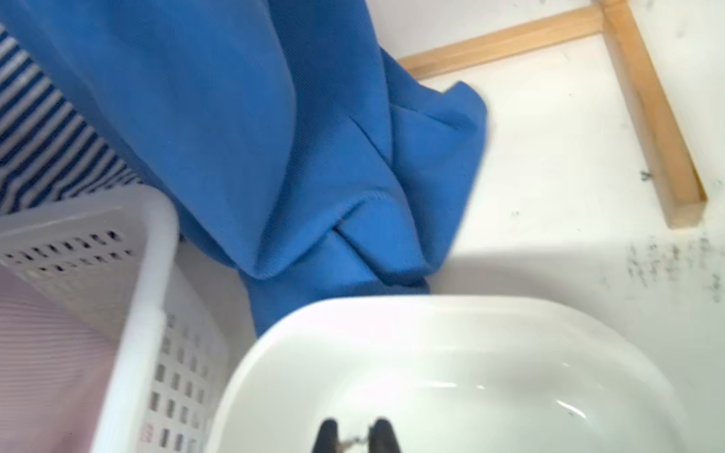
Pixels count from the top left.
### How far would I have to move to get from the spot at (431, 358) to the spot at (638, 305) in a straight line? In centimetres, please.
9.5 centimetres or so.

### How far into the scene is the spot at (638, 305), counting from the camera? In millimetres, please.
205 millimetres from the camera.

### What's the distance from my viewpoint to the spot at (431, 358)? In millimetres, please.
The camera is 201 millimetres from the spot at (431, 358).

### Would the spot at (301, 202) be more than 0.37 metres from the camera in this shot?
Nope.

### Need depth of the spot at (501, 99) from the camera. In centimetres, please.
It's 28.4 centimetres away.

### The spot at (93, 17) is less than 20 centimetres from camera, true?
Yep.

